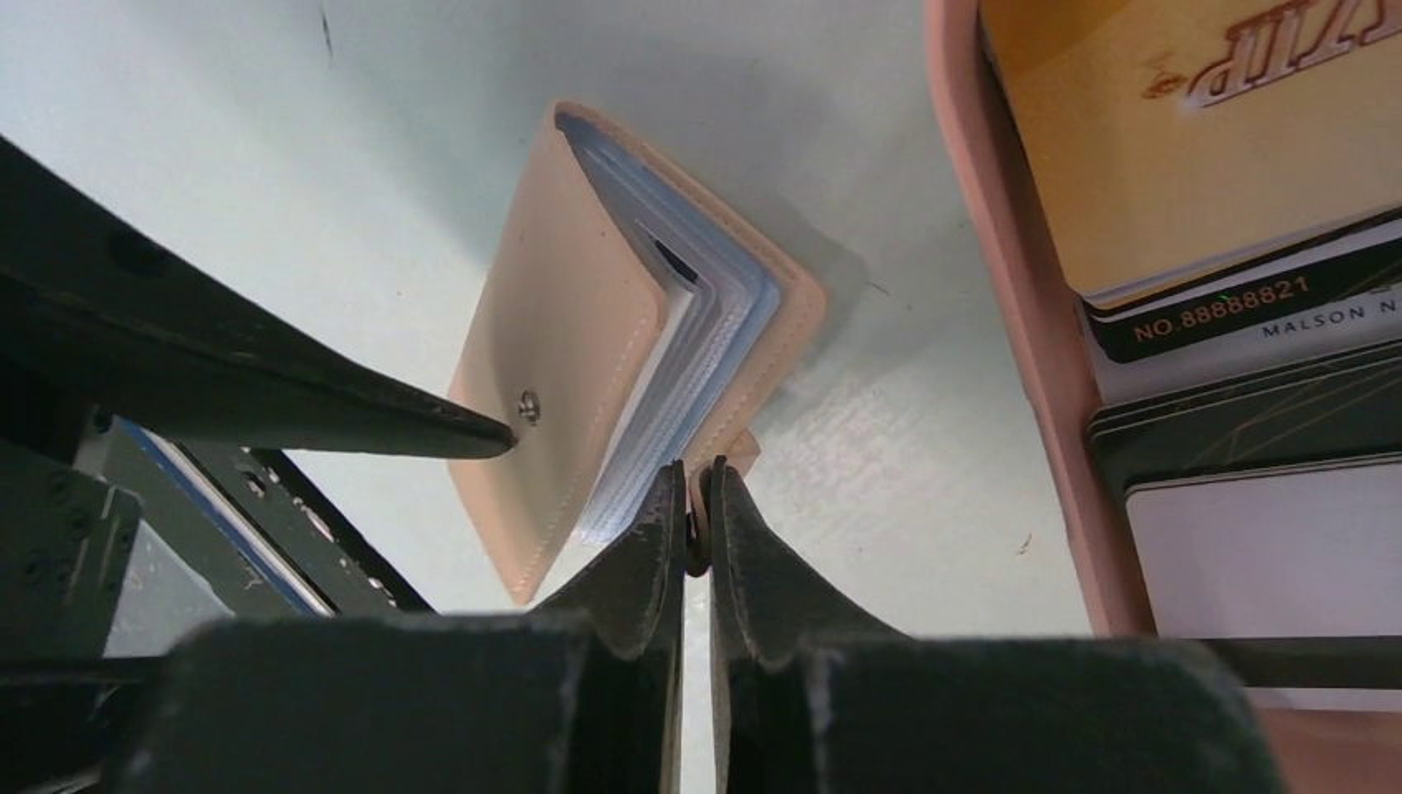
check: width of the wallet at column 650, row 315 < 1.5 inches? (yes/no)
no
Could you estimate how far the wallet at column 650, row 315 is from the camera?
It's 13.2 centimetres away.
